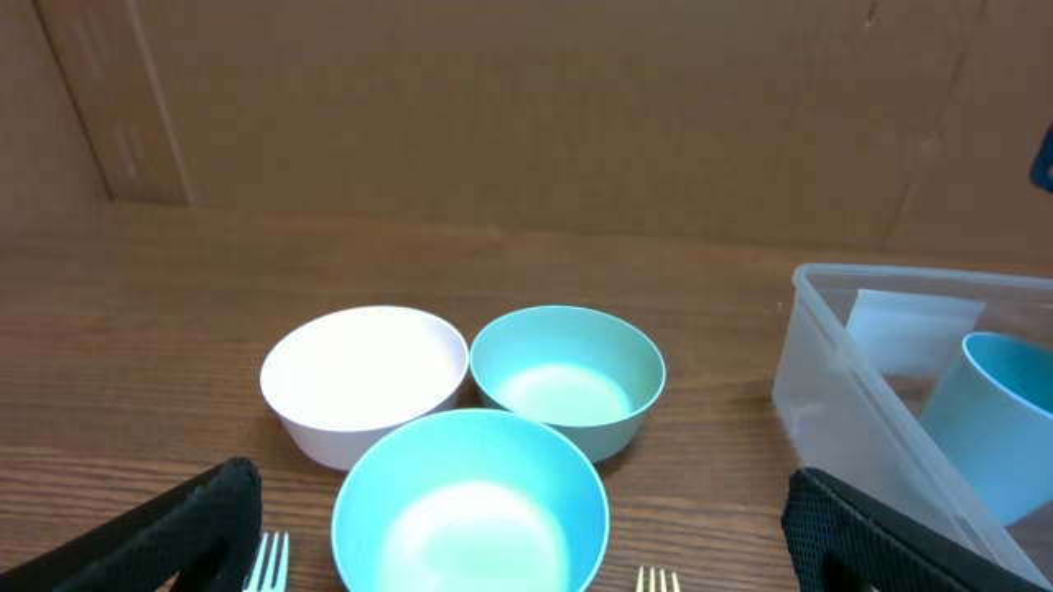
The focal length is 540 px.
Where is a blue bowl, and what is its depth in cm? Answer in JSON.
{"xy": [469, 512], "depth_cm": 27.8}
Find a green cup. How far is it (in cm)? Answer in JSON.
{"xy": [568, 367], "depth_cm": 38.6}
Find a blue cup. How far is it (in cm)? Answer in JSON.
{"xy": [989, 408], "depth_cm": 25.9}
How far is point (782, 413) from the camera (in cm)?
35.9
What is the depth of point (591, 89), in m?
0.541
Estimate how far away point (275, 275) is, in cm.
50.1
